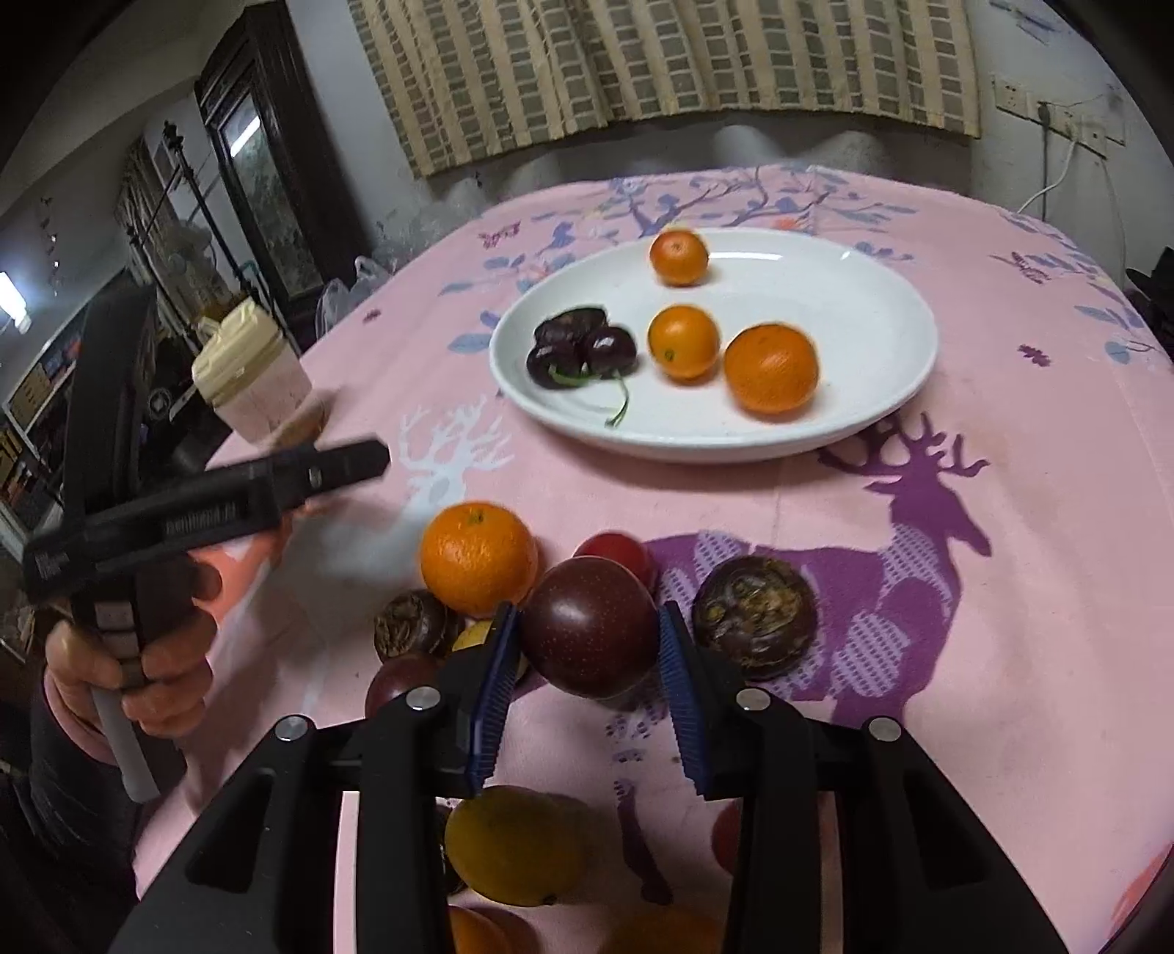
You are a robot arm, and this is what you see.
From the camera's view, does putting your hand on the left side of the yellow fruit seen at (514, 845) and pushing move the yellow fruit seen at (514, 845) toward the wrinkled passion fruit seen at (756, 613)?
yes
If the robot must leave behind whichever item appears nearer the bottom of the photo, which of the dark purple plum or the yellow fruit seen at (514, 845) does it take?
the dark purple plum
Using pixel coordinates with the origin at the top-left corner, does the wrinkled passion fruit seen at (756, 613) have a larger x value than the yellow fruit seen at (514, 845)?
yes
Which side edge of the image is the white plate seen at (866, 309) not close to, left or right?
left
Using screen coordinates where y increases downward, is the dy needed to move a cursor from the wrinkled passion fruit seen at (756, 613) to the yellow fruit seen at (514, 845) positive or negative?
positive
